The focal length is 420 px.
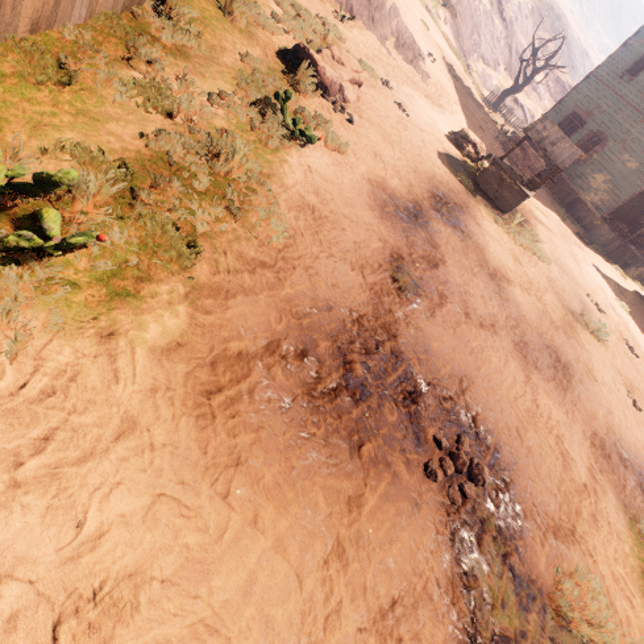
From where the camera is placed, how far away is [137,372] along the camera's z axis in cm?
269

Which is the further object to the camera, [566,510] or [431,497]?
[566,510]

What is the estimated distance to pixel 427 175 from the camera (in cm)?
971

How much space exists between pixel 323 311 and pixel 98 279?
7.08 ft

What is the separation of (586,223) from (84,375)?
24.6m

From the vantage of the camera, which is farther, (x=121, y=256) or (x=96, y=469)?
(x=121, y=256)

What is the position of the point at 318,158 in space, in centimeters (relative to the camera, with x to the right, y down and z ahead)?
(-7, -255, 639)

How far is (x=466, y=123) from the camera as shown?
17.4 metres

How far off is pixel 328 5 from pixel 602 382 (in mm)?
14912

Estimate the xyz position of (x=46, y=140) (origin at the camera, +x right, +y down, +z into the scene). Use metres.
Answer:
(-2.24, -1.48, 3.22)

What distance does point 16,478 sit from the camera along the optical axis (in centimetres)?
202

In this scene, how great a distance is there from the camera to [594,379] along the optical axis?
27.3 ft

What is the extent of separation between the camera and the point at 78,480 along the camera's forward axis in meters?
2.19

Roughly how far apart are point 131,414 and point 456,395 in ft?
12.1

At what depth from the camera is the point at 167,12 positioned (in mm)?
5672

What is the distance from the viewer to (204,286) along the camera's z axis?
3479 mm

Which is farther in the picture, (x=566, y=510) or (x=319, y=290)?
(x=566, y=510)

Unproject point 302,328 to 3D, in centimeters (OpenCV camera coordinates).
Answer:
(-20, 5, 398)

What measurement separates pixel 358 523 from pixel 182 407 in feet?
5.05

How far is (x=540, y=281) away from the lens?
10.3 meters

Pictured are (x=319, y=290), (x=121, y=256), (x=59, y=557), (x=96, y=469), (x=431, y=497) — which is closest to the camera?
(x=59, y=557)

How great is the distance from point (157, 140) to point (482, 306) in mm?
5544

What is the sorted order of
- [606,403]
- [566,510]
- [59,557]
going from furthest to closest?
[606,403] > [566,510] > [59,557]
